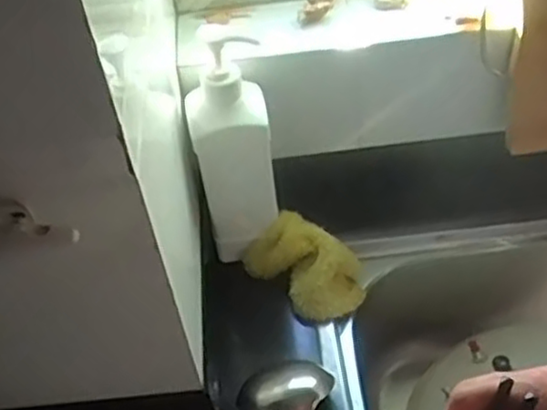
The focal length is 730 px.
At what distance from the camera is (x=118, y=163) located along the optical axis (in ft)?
1.481

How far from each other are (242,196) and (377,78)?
192 mm

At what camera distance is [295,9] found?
0.791m

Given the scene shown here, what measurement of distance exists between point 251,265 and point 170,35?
0.265 m

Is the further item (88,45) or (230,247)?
(230,247)

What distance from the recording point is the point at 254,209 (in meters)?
0.789

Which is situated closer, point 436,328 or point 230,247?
point 230,247

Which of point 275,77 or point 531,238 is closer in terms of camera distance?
point 275,77

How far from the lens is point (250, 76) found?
2.519ft

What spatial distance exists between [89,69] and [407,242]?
0.542 m

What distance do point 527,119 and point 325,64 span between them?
0.234 m

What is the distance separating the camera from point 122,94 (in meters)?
0.683

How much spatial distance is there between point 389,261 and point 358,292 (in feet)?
0.203

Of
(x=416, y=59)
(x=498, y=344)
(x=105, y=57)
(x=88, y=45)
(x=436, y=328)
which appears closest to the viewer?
(x=88, y=45)

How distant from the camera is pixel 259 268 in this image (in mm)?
814

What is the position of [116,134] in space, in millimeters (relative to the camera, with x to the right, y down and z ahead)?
(-93, -42, 436)

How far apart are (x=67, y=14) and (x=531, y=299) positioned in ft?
2.380

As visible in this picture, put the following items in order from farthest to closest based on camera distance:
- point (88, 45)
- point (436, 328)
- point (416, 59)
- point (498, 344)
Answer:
1. point (436, 328)
2. point (498, 344)
3. point (416, 59)
4. point (88, 45)

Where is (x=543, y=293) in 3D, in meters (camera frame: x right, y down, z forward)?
(0.337, 0.111, 0.913)

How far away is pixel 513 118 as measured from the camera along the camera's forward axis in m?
0.811

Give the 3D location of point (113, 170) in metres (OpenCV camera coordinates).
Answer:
(-0.099, -0.021, 0.455)

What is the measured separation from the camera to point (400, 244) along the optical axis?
86.4 cm

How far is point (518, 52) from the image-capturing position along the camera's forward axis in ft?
2.458
